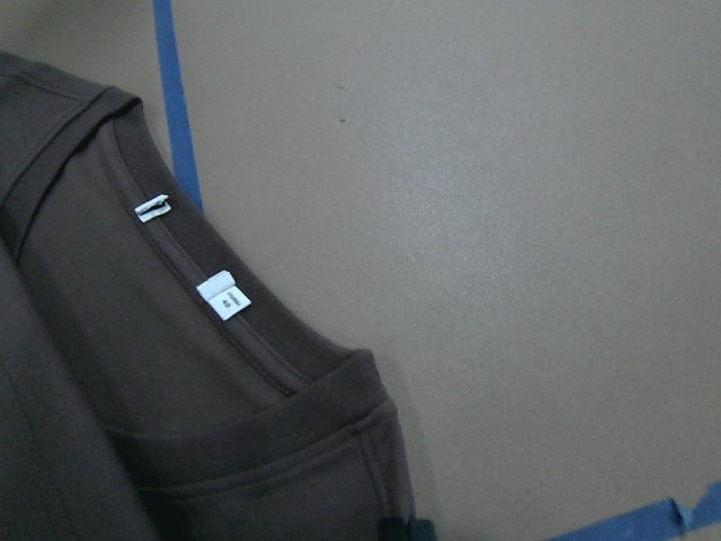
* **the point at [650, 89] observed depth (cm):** 23.5
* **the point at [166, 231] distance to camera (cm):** 21.8
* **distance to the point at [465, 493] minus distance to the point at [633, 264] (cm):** -3.3
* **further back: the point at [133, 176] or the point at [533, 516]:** point at [133, 176]
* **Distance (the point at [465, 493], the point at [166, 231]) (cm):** 15.3
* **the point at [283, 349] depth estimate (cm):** 18.9
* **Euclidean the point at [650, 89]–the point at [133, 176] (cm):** 23.6
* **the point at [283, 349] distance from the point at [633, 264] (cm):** 13.4
